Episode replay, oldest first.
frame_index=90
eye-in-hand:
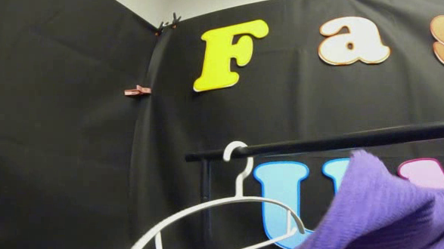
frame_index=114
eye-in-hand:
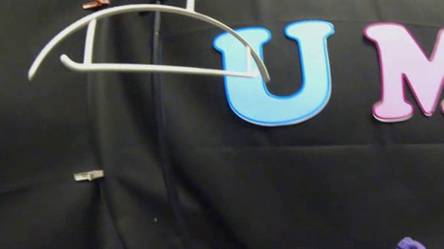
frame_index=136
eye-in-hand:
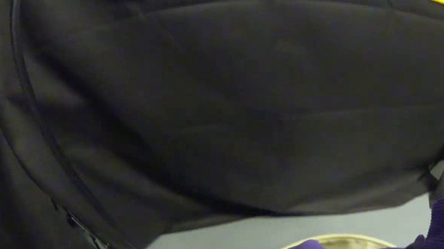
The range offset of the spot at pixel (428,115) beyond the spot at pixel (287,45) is 9.6 centimeters.
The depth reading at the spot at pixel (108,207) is 78.0 centimeters.
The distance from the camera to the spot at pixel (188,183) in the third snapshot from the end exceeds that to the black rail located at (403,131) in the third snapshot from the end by 59.4 centimeters.
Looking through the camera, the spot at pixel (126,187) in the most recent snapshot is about 73.7 centimeters away.
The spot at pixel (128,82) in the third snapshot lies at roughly 56.1 centimeters from the camera.
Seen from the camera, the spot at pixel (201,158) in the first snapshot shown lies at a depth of 44.1 centimeters.
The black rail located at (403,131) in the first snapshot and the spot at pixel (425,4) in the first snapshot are 90.2 centimeters apart.
